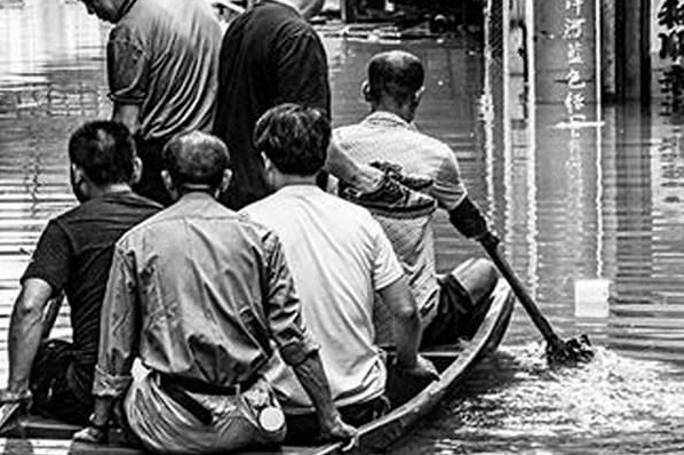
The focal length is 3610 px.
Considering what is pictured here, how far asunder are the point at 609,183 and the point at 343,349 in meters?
14.5

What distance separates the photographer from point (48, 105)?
130 feet

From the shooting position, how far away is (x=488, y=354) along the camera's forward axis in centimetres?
1742

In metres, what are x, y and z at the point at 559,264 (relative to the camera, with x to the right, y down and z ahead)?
(1.31, 0.22, 21.76)

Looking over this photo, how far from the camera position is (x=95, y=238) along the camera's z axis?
43.6 feet

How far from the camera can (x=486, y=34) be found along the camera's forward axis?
51126mm

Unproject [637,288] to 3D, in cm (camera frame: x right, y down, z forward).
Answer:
(167, 35, 2042)

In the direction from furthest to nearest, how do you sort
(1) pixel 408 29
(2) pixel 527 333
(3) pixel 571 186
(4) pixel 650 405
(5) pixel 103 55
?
(1) pixel 408 29
(5) pixel 103 55
(3) pixel 571 186
(2) pixel 527 333
(4) pixel 650 405

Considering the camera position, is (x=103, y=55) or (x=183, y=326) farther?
(x=103, y=55)

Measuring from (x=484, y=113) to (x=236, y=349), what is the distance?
25.7 metres

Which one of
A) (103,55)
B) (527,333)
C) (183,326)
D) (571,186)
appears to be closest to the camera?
(183,326)

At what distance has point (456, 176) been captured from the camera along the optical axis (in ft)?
53.2

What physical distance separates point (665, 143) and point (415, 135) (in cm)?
1683

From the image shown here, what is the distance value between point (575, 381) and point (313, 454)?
14.0 feet

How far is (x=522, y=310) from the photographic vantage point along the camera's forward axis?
65.3 ft

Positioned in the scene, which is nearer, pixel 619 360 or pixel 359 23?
pixel 619 360

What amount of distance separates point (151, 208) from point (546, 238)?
1022cm

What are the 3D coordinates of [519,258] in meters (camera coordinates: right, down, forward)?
(1.08, 0.19, 22.00)

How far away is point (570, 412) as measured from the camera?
1592cm

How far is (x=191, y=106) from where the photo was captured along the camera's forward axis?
51.7 ft

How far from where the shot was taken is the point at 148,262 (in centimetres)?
1245

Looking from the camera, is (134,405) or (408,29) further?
(408,29)

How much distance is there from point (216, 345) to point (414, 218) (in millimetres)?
3550
